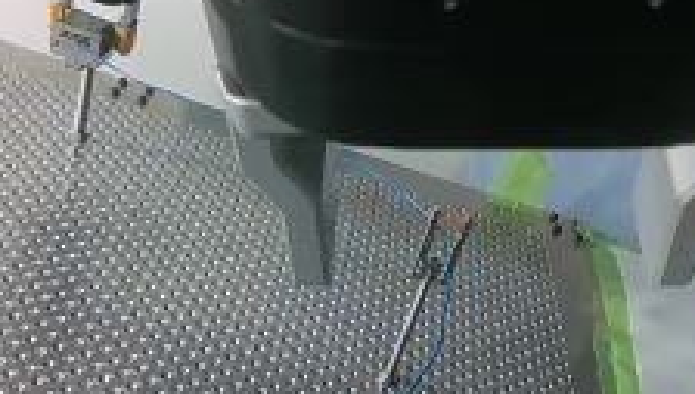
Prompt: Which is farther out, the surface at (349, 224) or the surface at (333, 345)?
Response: the surface at (349, 224)

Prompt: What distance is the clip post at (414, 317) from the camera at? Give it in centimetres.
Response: 74.7 centimeters

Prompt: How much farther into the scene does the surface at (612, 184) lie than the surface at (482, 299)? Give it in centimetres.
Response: 39.7 centimeters

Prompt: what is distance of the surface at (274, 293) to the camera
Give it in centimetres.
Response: 83.7 centimeters

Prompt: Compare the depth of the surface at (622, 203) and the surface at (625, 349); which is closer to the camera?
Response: the surface at (625, 349)

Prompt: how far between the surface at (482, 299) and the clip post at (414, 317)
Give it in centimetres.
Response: 19.7 centimeters

